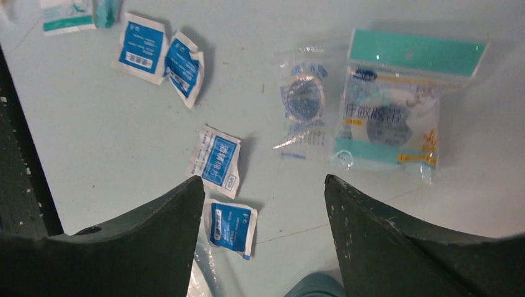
If the arm adds an item to the right end of the row formed by the blue-white packet @ (230, 218) and the white-blue packet @ (143, 46), which one does it go next to, the white-blue packet @ (143, 46) or the blue-white packet @ (230, 218)?
The blue-white packet
Project the centers of the white-blue packet @ (143, 46) and the blue-white packet @ (230, 218) onto the image's horizontal axis. Which end of the resulting interval, right or left, comes from the blue-white packet @ (230, 218)?
Right
